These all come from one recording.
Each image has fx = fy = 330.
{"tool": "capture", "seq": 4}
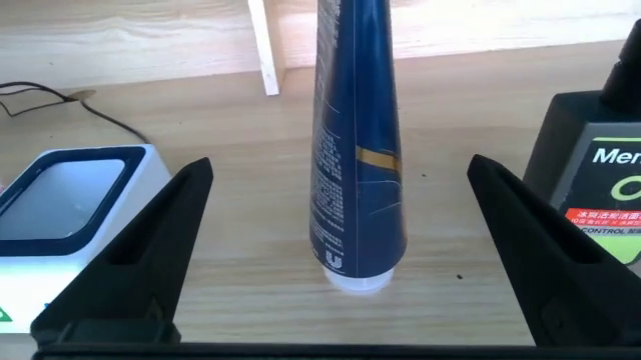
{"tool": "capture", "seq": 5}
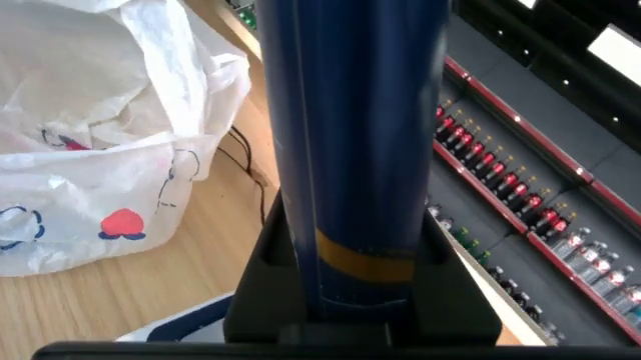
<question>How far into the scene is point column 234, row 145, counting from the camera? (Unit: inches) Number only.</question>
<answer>23.2</answer>
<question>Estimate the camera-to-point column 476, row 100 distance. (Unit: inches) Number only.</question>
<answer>71.6</answer>
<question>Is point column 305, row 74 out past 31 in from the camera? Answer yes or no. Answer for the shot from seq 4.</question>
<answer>no</answer>
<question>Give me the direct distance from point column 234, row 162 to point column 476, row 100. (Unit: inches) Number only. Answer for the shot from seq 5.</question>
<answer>66.3</answer>
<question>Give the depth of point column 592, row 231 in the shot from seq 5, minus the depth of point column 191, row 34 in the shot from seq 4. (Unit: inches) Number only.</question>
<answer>43.7</answer>
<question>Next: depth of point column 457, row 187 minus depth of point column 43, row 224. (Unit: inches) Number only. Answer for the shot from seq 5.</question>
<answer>66.6</answer>
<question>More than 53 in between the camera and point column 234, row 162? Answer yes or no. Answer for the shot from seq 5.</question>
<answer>no</answer>
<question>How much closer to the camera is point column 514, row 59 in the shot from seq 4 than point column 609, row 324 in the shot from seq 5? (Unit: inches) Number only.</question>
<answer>43.0</answer>
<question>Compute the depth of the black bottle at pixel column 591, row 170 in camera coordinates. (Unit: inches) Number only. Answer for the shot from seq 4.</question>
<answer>6.1</answer>
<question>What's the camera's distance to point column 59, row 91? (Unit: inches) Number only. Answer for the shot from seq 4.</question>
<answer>21.1</answer>
